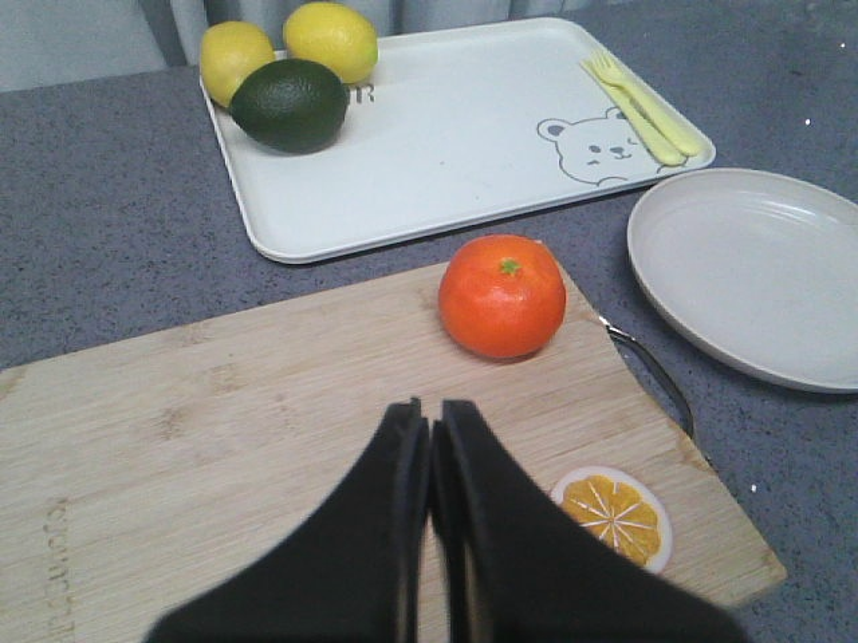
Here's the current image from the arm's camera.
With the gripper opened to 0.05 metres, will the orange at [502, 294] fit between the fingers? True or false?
False.
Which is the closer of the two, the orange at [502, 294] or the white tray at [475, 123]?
The orange.
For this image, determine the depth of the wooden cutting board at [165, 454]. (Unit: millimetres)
326 millimetres.
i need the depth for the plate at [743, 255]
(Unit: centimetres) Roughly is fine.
46 centimetres.
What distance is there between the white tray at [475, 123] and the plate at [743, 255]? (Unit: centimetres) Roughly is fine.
23 centimetres.
